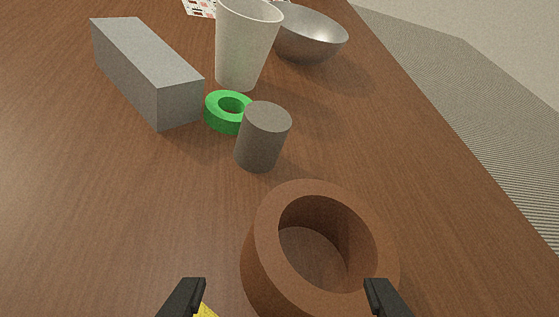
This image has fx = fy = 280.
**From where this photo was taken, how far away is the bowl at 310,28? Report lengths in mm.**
Somewhere near 550 millimetres.

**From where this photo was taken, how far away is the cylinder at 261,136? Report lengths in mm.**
Somewhere near 257 millimetres.

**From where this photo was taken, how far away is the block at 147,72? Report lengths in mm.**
Somewhere near 268 millimetres.

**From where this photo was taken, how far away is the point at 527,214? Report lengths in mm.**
Somewhere near 1890 millimetres.

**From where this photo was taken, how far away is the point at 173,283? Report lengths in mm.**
Somewhere near 197 millimetres.

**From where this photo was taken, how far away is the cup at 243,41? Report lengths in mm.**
Somewhere near 328 millimetres.

